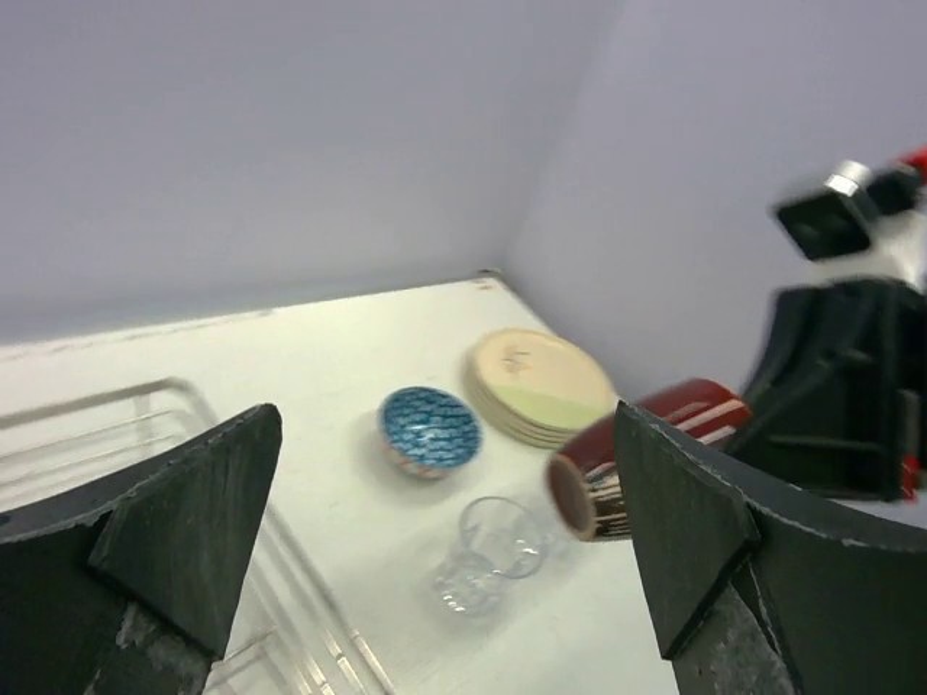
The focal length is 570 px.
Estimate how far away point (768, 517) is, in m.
0.076
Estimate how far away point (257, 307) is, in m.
0.751
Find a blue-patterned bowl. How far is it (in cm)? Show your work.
Pixel: (430, 430)
Edge pixels: (404, 388), (452, 470)
Size in the image = √((452 - 404)² + (470 - 388)²) = 95 px
Real size ≈ 11.3 cm
Depth = focal length × real size / size in the image = 570 × 11.3 / 95 = 67.8 cm
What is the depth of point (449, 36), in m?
0.655
